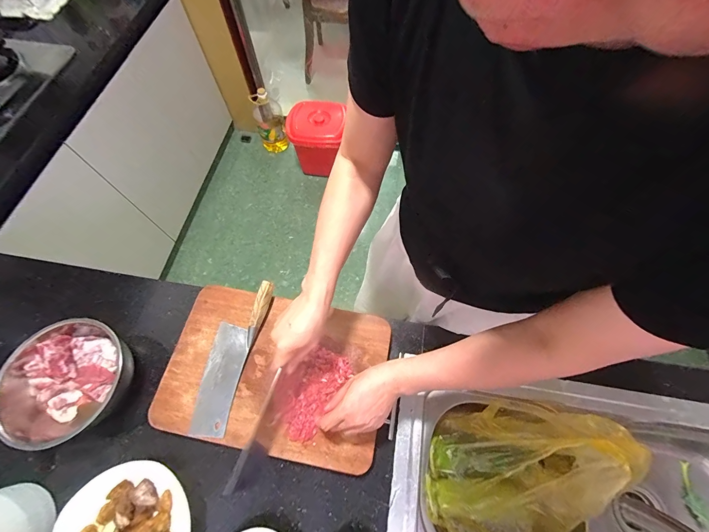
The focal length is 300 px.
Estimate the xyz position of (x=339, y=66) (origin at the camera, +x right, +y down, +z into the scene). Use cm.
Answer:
(-10.1, -135.3, 205.6)

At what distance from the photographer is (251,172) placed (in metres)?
1.694

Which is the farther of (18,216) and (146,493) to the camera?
(18,216)

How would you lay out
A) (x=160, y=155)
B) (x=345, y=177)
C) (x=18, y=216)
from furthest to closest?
(x=160, y=155)
(x=18, y=216)
(x=345, y=177)

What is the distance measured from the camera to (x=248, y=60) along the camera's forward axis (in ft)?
4.764

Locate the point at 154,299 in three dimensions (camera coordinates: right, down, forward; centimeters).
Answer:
(-42.3, 7.1, 64.2)

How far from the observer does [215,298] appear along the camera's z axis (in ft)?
2.014

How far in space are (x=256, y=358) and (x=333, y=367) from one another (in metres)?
0.148

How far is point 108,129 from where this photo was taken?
1.018 metres

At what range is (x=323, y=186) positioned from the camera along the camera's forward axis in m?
1.715

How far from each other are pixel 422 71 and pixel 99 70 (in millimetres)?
1176

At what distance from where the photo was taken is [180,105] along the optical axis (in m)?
1.334

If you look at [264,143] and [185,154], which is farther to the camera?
[264,143]

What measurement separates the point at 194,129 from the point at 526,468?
68.53 inches

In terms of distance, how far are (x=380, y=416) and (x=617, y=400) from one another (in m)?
0.461

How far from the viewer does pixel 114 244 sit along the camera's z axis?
112.1 centimetres

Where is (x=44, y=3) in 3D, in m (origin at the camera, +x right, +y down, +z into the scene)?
(-1.008, -0.856, 0.988)

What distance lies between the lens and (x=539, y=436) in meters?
0.507

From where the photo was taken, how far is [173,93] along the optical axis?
127.4cm

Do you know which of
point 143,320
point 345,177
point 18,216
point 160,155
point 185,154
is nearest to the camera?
point 345,177

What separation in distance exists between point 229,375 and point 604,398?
2.261ft

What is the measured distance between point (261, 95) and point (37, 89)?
2.711 ft

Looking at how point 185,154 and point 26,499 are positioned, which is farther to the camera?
point 185,154
